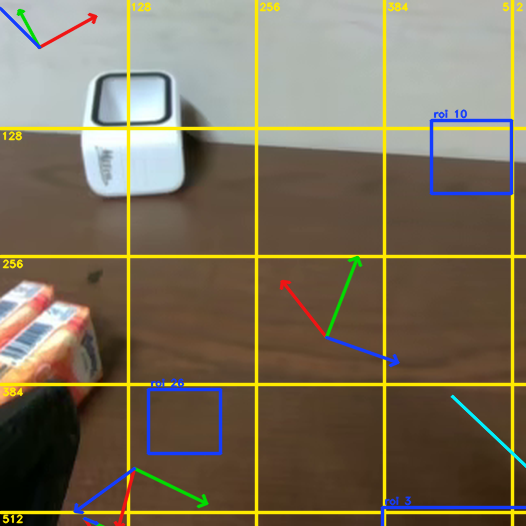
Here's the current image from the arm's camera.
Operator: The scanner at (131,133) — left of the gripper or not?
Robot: yep
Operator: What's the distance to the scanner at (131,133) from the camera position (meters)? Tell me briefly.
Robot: Maybe 0.476 meters.
